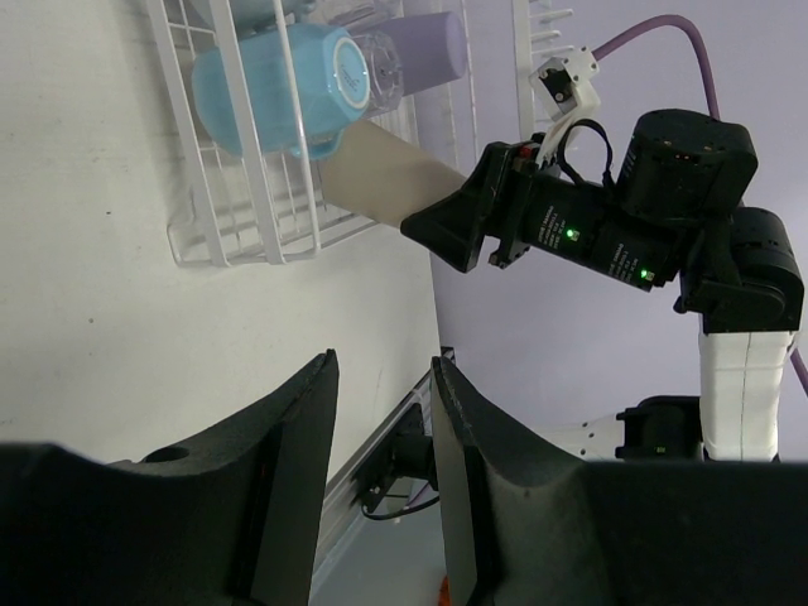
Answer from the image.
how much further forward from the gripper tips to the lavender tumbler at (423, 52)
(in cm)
~40.3 centimeters
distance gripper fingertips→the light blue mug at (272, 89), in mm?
~258 millimeters
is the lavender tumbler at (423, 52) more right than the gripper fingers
yes
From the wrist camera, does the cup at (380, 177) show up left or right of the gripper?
left
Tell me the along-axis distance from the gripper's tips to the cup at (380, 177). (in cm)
~28.3 centimeters
